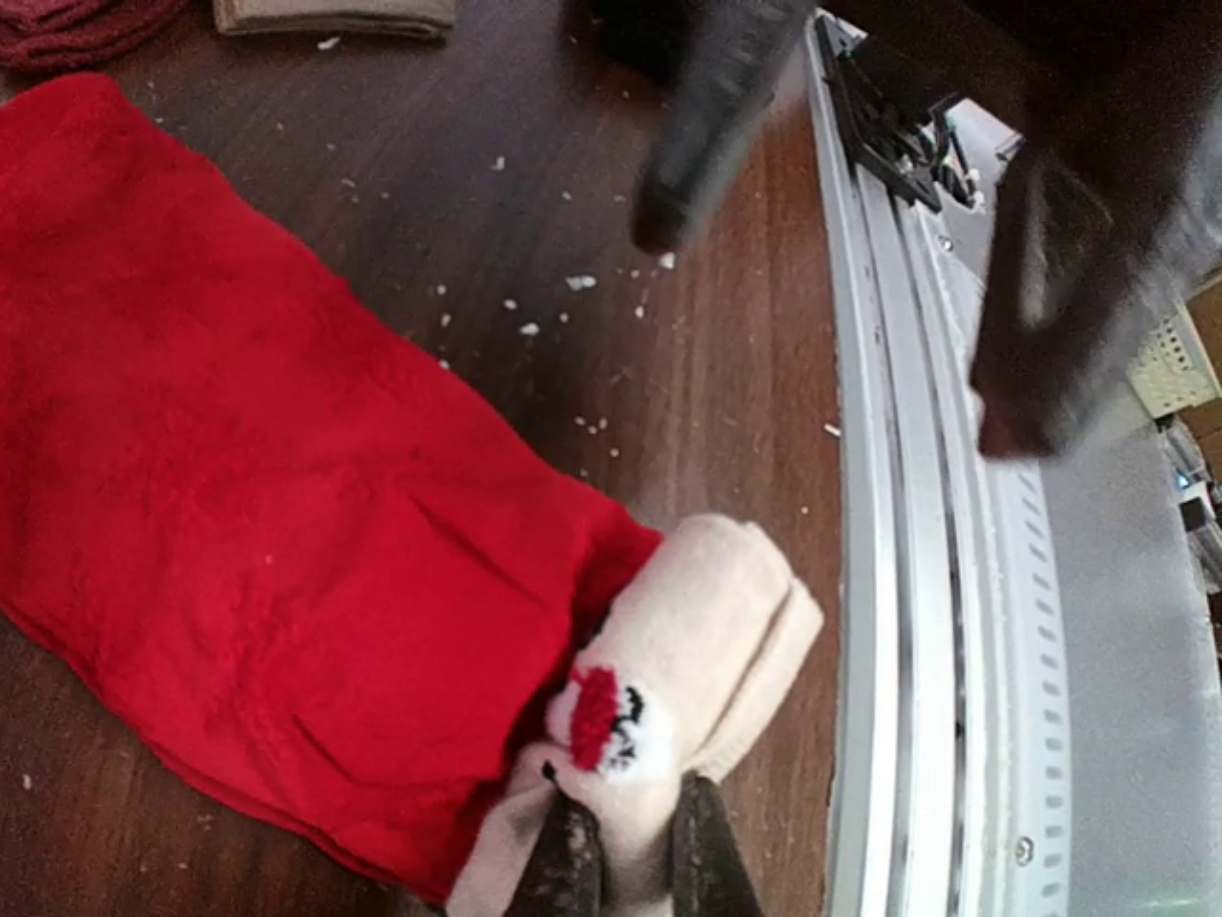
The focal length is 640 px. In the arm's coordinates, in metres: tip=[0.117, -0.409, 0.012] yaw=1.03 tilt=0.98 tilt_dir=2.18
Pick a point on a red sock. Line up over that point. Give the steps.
Red sock: at (294, 553)
Spot straight below the gripper: (633, 805)
Error right in the image ≈ -0.055 m
Error up in the image ≈ 0.033 m
Image right, in the arm's axes = (cos(yaw), sin(yaw)) = (cos(1.03), sin(1.03)) = (0.515, 0.857)
Image up, in the arm's axes = (-sin(yaw), cos(yaw)) = (-0.857, 0.515)
Move = error right · image right + error up · image up = -0.055 · (0.515, 0.857) + 0.033 · (-0.857, 0.515) = (-0.057, -0.030) m
Goal = tip + move = (0.117, -0.409) + (-0.057, -0.030) = (0.060, -0.439) m
Distance to move = √((-0.057)² + (-0.030)²) = 0.064 m
Already lined up (within 0.02 m)? 0.064 ≥ 0.02, so no
